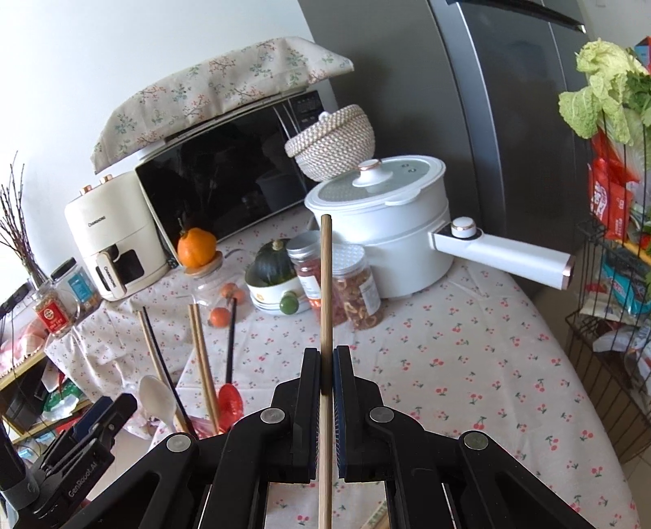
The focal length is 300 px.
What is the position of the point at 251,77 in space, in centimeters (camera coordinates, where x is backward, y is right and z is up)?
(-53.1, -16.1, 41.7)

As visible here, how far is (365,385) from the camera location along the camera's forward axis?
8.1 cm

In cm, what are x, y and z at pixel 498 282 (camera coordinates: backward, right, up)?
(-43.3, 27.2, -1.3)

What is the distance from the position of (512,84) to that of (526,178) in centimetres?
20.7

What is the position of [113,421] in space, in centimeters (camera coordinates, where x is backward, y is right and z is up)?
(-19.4, -18.8, -12.9)

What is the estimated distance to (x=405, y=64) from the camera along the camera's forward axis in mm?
550

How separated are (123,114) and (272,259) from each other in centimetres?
44.2

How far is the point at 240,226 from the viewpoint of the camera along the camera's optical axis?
674 mm

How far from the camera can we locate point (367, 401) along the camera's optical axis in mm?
75

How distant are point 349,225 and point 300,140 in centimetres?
19.8

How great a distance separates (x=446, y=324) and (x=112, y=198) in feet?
2.45

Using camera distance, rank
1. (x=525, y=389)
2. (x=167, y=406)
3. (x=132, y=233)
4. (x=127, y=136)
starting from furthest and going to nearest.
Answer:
(x=132, y=233), (x=127, y=136), (x=525, y=389), (x=167, y=406)

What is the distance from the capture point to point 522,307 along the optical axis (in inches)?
14.79

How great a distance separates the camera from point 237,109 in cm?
56.7

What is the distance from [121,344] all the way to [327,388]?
785mm

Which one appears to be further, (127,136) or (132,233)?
(132,233)

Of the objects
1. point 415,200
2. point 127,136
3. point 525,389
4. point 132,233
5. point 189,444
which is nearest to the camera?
point 189,444

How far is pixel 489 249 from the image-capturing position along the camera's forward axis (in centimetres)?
34.9

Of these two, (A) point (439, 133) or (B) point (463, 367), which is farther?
(A) point (439, 133)

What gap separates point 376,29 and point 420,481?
807 millimetres

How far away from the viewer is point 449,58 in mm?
444

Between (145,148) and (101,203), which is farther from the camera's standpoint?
(101,203)

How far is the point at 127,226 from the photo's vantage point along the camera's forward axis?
0.62m
